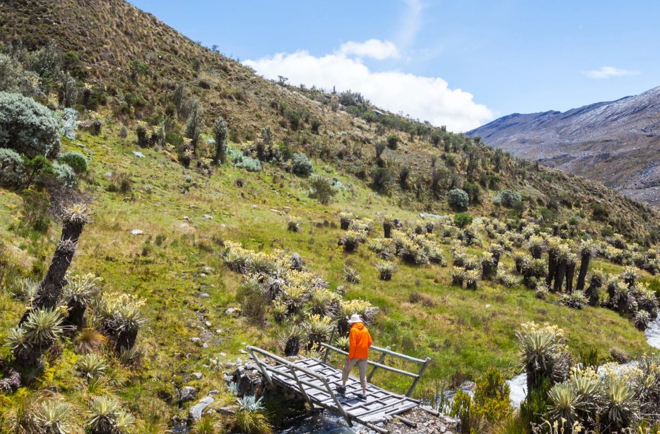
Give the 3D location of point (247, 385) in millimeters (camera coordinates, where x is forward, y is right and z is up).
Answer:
(11828, -1883, -3922)

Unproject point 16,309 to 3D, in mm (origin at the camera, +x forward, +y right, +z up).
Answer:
(11380, -6903, -2009)

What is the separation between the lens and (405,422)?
9.91 metres

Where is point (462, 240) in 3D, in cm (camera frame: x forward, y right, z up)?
(3351, 921, -156)

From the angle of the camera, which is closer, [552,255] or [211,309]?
[211,309]

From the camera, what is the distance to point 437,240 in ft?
104

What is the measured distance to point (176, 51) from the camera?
53416 mm

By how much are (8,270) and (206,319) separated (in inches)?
196

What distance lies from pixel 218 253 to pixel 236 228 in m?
4.38

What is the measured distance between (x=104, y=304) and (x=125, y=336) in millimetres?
1009

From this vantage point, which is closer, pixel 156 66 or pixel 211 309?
pixel 211 309

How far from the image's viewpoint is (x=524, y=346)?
33.9ft

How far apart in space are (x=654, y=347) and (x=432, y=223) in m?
18.1

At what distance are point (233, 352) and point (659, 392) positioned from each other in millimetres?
9839

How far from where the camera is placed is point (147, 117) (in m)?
38.3

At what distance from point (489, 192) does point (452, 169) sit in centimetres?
488

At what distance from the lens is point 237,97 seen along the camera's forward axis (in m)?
50.0

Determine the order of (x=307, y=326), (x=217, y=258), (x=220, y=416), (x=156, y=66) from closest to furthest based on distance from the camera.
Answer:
1. (x=220, y=416)
2. (x=307, y=326)
3. (x=217, y=258)
4. (x=156, y=66)

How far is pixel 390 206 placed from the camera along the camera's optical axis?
1641 inches

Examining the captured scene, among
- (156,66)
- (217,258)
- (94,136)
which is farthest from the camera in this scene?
(156,66)

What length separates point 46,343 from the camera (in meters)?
10.1

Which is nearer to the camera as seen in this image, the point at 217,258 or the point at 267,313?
the point at 267,313

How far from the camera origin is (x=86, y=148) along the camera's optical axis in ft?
91.2
